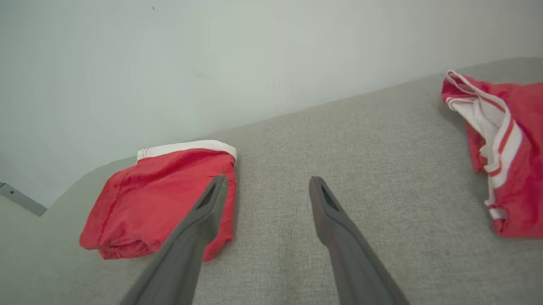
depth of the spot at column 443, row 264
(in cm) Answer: 13.4 centimeters.
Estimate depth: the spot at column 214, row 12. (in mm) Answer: 423 millimeters.
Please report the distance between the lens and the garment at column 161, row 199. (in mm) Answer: 221 millimeters.
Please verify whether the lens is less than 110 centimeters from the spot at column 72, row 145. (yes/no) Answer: Yes.
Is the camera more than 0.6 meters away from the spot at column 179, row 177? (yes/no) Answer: No.
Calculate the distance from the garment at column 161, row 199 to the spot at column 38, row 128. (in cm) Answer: 90.2 centimeters.
